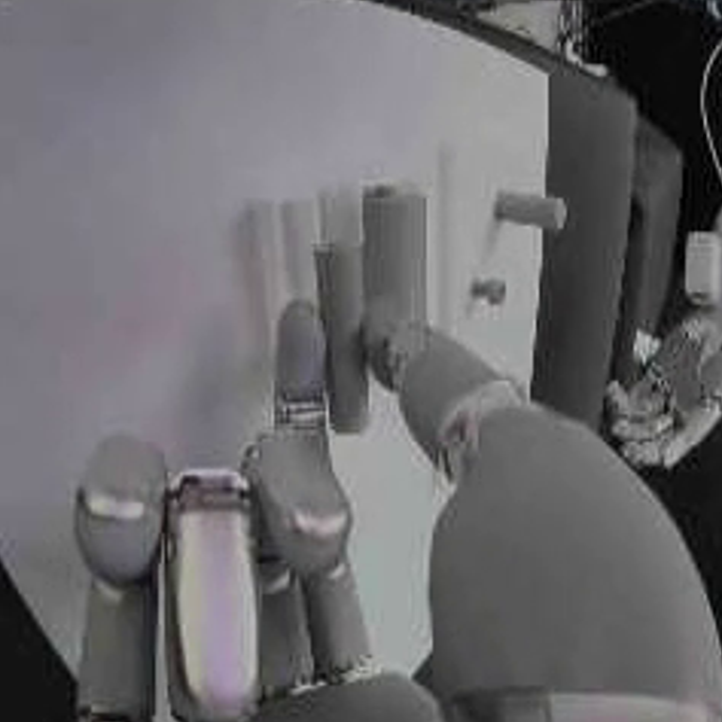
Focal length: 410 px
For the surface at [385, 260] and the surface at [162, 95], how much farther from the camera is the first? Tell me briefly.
Roughly 4.6 centimeters.

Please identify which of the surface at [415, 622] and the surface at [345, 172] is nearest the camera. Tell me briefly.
the surface at [345, 172]

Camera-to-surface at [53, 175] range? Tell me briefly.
About 9.3 centimeters.

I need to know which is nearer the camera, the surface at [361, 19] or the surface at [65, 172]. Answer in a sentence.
It looks like the surface at [65, 172] is nearer.

